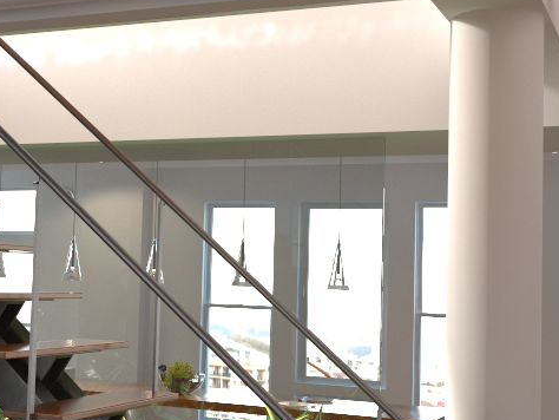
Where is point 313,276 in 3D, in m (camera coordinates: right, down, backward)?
(0.15, 0.31, -5.00)

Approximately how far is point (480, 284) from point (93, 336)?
2341 millimetres

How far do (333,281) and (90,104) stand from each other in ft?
5.06

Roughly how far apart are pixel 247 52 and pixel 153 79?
51 centimetres

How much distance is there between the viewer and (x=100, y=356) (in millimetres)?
5352

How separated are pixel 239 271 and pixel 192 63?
1851mm

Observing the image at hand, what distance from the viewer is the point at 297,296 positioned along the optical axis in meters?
5.02

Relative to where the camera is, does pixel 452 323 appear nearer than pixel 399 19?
Yes

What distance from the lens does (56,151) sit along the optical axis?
553cm

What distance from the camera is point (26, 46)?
547 cm

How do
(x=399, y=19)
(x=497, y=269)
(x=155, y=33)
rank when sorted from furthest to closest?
(x=155, y=33) > (x=399, y=19) > (x=497, y=269)

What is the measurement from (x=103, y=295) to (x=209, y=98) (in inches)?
46.4

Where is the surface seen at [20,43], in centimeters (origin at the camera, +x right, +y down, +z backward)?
(-138, -90, -549)

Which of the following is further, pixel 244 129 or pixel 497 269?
pixel 244 129

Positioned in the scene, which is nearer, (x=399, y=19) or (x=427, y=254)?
(x=399, y=19)

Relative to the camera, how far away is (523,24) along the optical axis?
3830mm

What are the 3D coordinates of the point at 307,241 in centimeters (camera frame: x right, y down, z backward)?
(13, 15, -502)

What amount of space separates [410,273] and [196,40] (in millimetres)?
4859

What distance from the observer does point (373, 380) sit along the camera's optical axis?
16.0 feet

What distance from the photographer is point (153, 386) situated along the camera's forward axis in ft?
11.9

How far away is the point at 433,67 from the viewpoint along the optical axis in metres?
4.73

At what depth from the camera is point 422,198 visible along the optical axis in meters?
9.53

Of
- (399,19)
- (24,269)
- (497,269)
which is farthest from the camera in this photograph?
(24,269)
